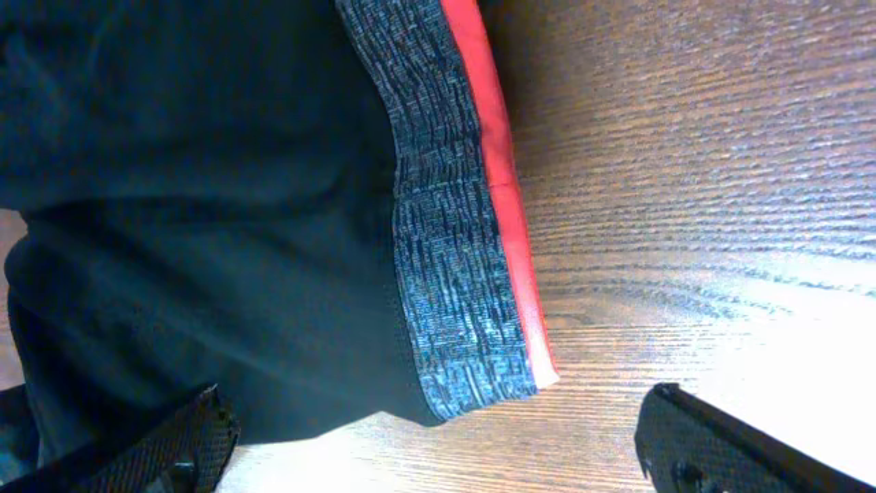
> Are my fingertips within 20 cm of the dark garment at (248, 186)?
Yes
